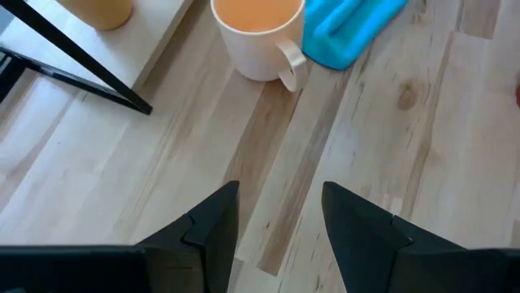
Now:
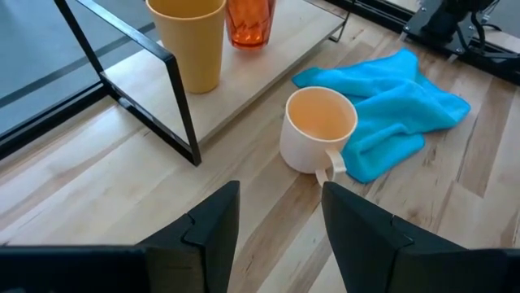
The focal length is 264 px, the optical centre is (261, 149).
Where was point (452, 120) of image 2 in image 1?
out of view
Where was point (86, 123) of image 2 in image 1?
[16, 108]
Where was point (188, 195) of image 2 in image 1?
[150, 149]
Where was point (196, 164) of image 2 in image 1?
[147, 113]
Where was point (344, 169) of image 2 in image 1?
[303, 60]
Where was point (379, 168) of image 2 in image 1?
[357, 46]
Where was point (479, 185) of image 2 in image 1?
[486, 25]
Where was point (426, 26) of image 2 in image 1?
out of view
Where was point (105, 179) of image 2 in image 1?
[60, 161]
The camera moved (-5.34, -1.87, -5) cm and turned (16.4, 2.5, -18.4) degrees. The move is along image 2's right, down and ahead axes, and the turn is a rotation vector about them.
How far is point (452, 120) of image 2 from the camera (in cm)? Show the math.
In image 1: out of view, so can't triangulate
Depth ≈ 41.2 cm
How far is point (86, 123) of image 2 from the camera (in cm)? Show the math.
In image 1: (16, 108)
Lens distortion: small
Without the rotation = (16, 108) rotated by (-16.4, -2.5, 18.4) degrees = (19, 106)
Disparity in x = 19 - 86 = -67 px
Pixels from centre = 19 - 261 = -242 px
Depth = (focal length · move right - pixels from centre · move ahead) / disparity = (264 · (-5.34) - (-242) · (-5)) / (-67) = (-1409.76 - 1210) / (-67) = -2619.76 / (-67) = 39.1 cm
